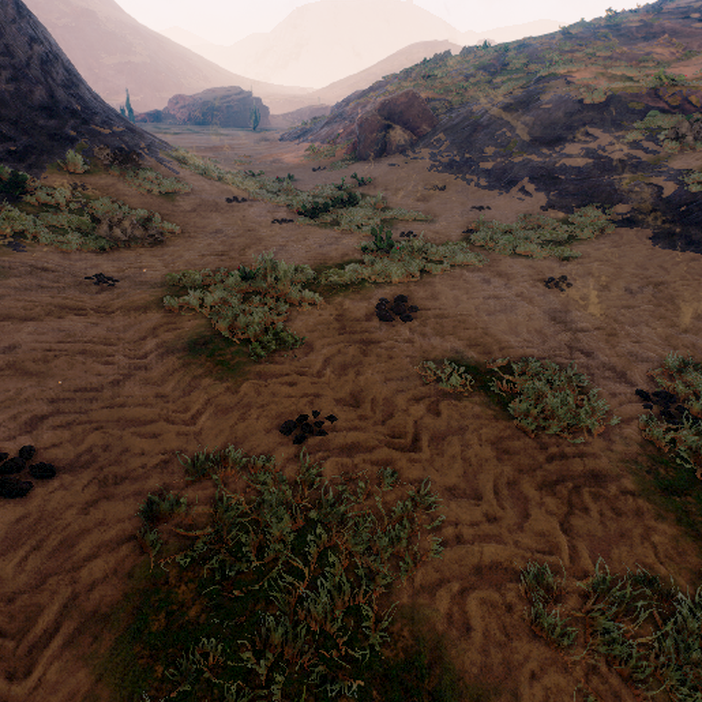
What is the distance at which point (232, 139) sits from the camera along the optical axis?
35.5 meters

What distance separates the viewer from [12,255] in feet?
21.3

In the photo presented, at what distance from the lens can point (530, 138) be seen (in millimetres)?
15259

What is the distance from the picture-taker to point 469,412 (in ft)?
13.9

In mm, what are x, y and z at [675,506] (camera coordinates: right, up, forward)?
(2411, -1155, 3347)

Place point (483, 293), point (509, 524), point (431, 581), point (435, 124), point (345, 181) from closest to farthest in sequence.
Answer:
point (431, 581) → point (509, 524) → point (483, 293) → point (345, 181) → point (435, 124)

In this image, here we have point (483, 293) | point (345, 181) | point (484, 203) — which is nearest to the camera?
point (483, 293)

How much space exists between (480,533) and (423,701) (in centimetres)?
113

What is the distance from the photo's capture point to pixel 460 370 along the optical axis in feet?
16.1

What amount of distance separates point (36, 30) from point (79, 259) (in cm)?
1062

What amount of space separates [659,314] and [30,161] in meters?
13.0

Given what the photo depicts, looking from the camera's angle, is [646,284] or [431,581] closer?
[431,581]

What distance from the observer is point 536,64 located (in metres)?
22.1

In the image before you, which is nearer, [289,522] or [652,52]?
[289,522]

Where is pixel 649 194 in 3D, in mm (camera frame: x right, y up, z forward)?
(6914, 3646, 10281)

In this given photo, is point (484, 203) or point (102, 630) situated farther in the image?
point (484, 203)

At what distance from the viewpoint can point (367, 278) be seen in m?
7.40

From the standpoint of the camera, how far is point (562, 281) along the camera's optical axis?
7679 mm

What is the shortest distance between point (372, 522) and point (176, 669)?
1399mm

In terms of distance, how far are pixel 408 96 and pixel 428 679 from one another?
2174cm

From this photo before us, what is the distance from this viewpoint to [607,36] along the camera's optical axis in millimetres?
22822

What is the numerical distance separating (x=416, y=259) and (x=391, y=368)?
382 cm

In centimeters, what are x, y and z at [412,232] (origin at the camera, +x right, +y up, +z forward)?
(146, 285, 1047)
